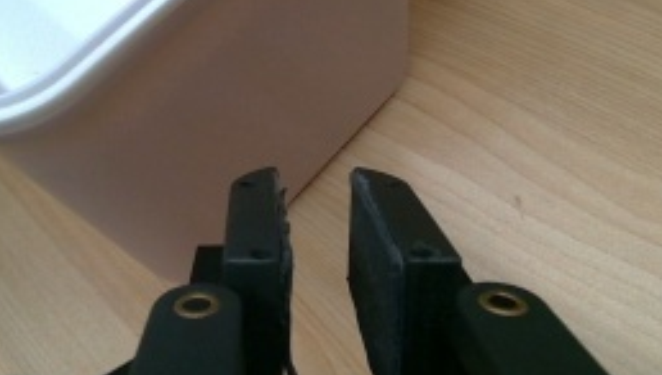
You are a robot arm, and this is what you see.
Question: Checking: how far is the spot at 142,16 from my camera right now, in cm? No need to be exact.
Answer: Maybe 12 cm.

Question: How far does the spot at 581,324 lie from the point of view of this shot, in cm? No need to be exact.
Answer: Roughly 20 cm from the viewpoint.

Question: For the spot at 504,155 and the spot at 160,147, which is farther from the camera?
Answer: The spot at 504,155 is more distant.

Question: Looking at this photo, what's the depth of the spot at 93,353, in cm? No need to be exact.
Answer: 21 cm or so.

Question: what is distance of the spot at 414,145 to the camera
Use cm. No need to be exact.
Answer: Close to 24 cm.

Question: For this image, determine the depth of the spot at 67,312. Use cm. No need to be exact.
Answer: 22 cm.

